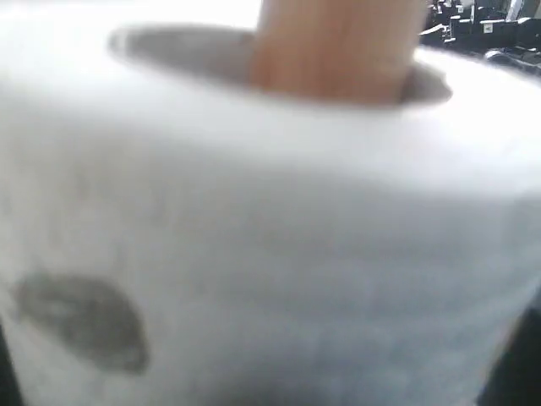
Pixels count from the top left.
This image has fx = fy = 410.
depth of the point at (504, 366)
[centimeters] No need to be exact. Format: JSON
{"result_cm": 8}
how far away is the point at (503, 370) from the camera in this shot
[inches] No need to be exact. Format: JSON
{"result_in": 3}
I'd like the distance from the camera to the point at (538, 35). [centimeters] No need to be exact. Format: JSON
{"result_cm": 102}
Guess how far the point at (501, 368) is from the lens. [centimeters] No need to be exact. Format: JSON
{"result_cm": 8}
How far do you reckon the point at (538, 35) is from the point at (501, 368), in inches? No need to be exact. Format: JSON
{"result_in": 47}
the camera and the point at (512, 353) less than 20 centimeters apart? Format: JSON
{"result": true}
